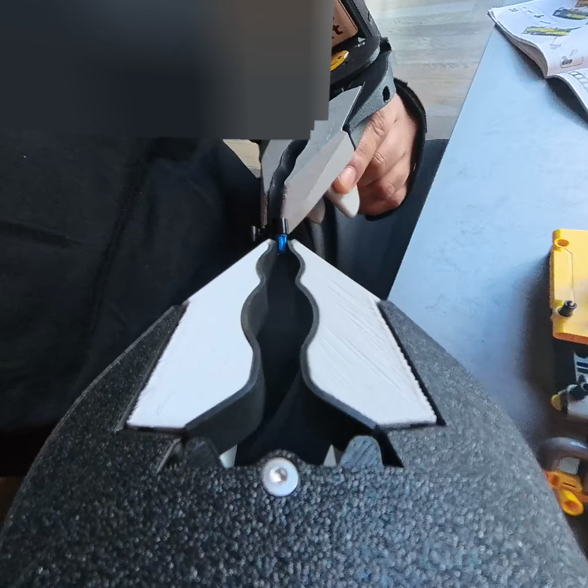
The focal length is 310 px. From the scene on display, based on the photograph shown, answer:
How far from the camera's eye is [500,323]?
0.671 ft

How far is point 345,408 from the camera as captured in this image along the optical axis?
0.226 feet

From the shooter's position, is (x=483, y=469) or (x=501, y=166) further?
(x=501, y=166)

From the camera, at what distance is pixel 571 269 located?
17.9 centimetres

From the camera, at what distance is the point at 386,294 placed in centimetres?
24.6

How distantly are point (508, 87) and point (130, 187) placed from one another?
0.383m

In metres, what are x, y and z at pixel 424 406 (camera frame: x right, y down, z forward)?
(0.028, 0.023, 0.070)

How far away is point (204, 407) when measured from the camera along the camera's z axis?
0.221ft

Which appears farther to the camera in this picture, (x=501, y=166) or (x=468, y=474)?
(x=501, y=166)

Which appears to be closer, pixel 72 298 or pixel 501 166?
pixel 72 298

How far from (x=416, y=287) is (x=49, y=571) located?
0.225m

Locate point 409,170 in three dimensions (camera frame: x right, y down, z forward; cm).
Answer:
(8.8, -9.6, 23.8)

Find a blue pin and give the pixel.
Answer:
[280, 241]

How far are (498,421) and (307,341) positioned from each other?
0.044 meters

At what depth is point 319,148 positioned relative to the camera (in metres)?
0.162

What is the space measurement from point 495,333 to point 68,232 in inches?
10.04

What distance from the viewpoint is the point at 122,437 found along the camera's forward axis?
0.202 feet

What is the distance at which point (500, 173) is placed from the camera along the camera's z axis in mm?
267
